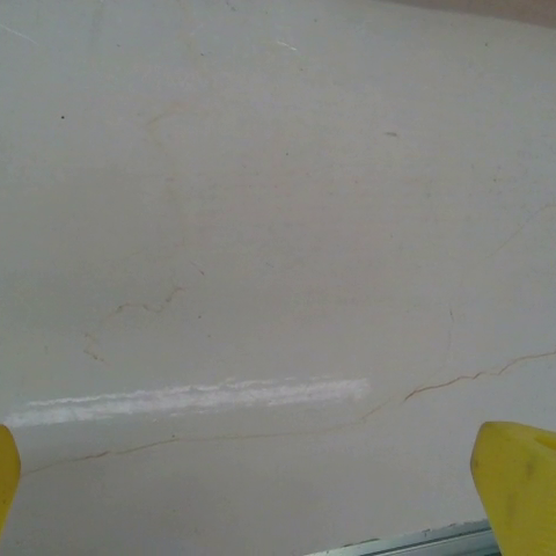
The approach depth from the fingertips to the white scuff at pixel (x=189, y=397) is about 5.6cm.
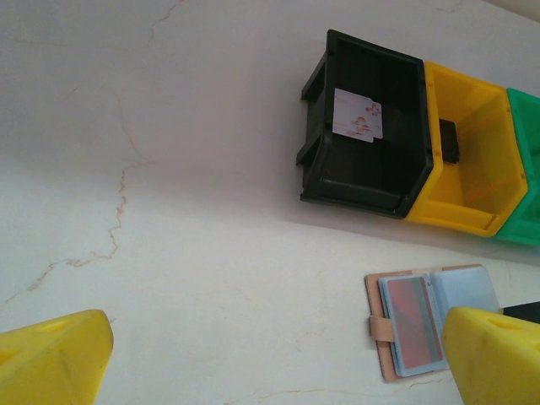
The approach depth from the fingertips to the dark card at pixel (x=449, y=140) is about 36.7cm.
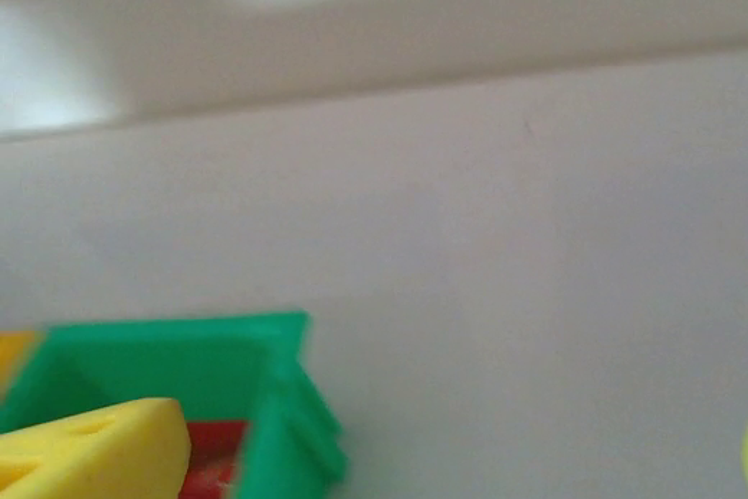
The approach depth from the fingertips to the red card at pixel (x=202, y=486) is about 9.5cm.
